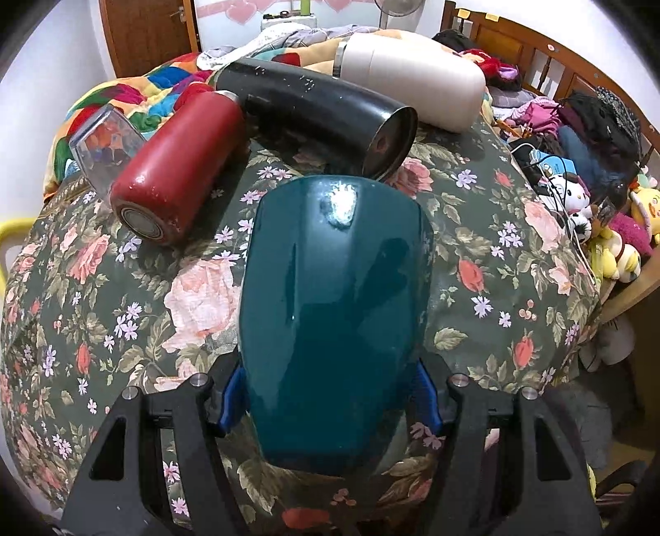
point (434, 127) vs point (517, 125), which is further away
Point (517, 125).

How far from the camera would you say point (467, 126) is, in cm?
Approx. 18.7 cm.

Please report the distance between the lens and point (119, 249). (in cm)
Approx. 14.5 cm.

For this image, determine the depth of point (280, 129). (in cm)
Approx. 16.8 cm.

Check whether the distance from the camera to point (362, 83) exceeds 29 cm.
Nope.

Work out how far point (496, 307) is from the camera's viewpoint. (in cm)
Approx. 12.7 cm.

